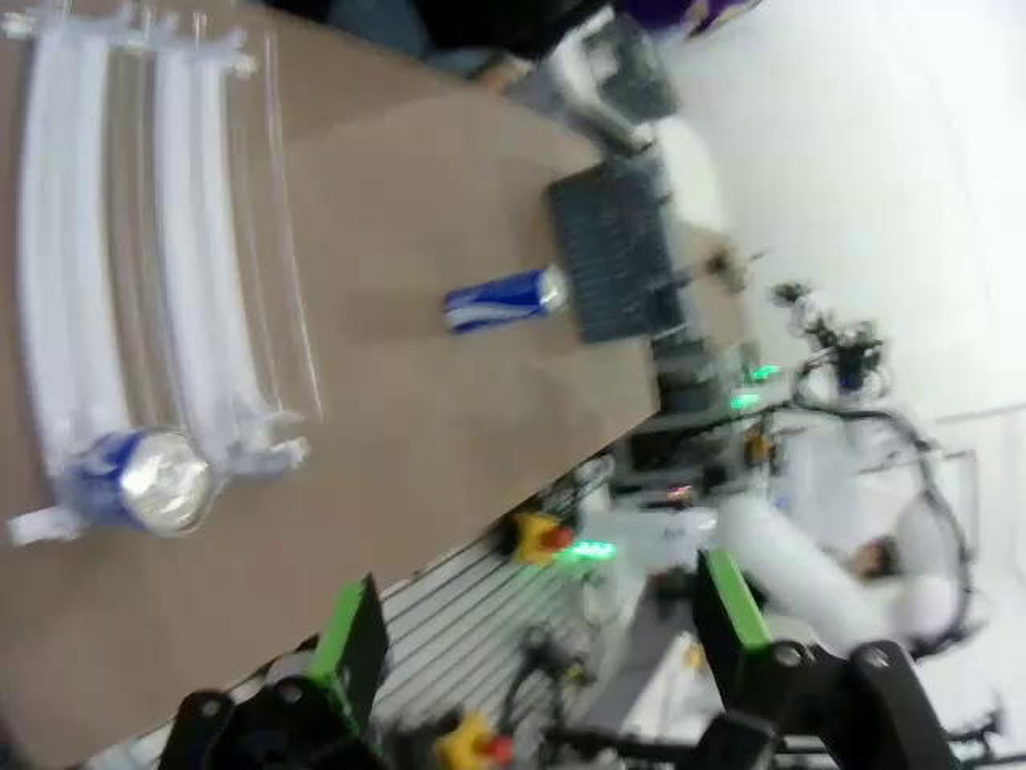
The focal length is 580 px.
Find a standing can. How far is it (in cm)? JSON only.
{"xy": [505, 297], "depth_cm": 60.3}
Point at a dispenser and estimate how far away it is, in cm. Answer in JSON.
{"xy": [79, 239], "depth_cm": 29.9}
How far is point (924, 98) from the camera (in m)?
3.13
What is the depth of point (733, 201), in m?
4.16
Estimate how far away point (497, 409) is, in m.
0.71
